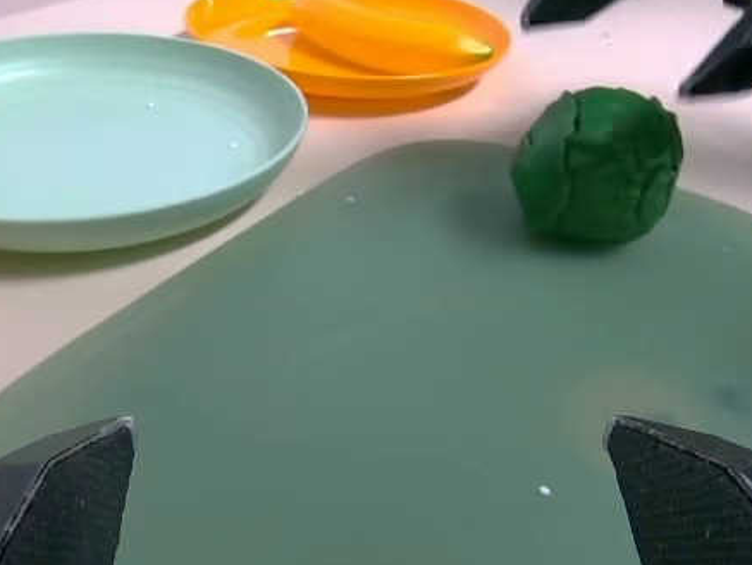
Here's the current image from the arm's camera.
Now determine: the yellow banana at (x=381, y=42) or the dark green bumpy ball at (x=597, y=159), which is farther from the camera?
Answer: The yellow banana.
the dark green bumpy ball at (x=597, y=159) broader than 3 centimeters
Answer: Yes.
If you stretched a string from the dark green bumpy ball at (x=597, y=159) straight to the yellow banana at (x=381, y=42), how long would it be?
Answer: Approximately 218 millimeters.
